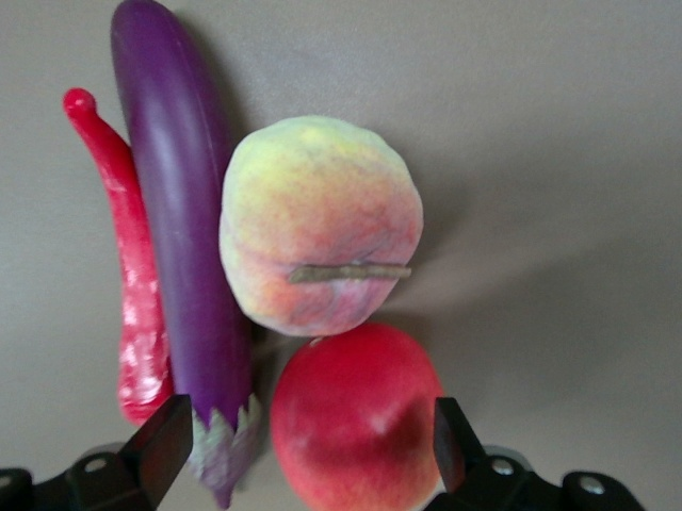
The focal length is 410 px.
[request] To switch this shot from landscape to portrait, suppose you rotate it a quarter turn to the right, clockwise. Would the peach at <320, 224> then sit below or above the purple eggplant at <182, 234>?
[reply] below
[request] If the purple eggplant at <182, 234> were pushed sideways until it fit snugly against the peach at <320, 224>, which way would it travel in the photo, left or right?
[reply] right
